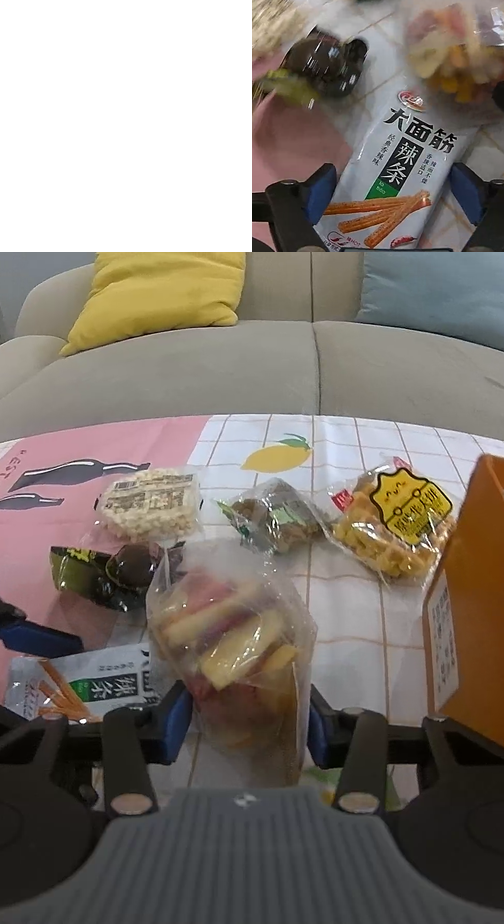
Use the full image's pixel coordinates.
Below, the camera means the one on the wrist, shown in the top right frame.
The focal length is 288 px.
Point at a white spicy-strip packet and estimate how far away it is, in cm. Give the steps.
Position in the image: (407, 160)
Endpoints: (349, 161), (433, 206)
Size in the image = √((433 − 349)² + (206 − 161)²) = 95 px
Real size ≈ 5.2 cm
Depth = focal length × real size ÷ size in the image = 288 × 5.2 ÷ 95 = 15.8 cm
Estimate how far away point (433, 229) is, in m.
0.144
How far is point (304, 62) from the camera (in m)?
0.162
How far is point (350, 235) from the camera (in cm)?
13.5
